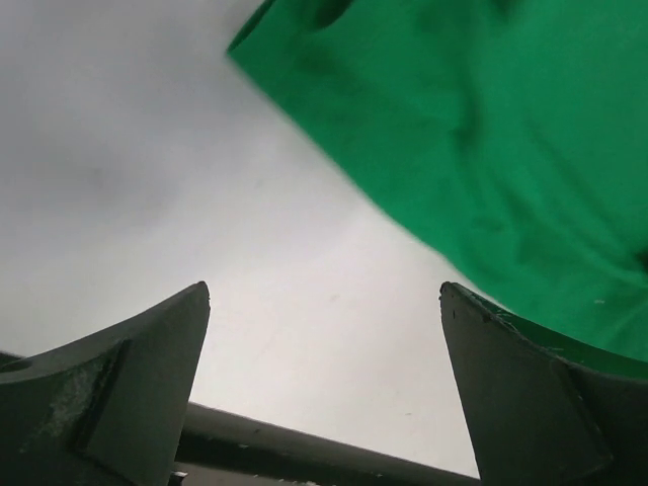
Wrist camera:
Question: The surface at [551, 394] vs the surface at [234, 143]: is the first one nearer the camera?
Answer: Yes.

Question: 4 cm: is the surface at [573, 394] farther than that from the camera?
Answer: Yes.

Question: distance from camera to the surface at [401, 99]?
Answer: Close to 19.4 cm.

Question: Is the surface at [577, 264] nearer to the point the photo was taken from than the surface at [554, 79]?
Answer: No.

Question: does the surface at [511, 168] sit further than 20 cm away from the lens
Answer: Yes.

